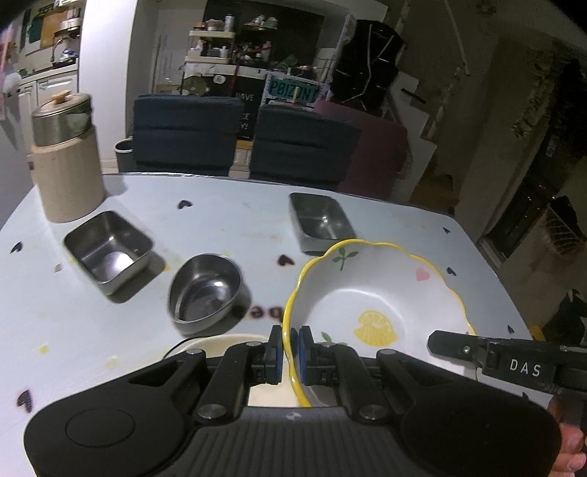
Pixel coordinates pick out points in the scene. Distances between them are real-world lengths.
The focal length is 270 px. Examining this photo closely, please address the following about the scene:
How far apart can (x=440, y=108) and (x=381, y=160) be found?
774 mm

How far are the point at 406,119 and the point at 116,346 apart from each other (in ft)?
7.643

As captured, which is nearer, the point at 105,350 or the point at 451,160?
the point at 105,350

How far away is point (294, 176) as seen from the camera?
97.7 centimetres

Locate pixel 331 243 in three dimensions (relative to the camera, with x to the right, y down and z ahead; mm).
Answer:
(65, -44, 457)

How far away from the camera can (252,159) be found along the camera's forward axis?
90.6 centimetres

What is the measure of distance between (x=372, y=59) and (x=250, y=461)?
2114 millimetres

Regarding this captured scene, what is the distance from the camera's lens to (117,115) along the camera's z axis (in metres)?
1.498

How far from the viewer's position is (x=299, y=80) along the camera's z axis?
159.2 centimetres

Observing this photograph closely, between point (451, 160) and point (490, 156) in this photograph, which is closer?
point (490, 156)

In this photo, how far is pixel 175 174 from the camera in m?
0.553

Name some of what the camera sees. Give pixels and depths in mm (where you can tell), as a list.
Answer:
- white bowl [374,294]: 211 mm
- cream plate [235,339]
- round steel bowl [207,290]: 367 mm
- steel lid [62,124]

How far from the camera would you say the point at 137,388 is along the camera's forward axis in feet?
0.208

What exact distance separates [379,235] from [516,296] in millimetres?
2222

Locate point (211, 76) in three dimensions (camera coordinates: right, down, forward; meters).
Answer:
(-0.575, -1.368, 1.534)

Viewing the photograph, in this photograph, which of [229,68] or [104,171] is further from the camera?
[104,171]

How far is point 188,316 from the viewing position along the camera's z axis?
333 millimetres

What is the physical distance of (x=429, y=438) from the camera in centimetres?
4.6
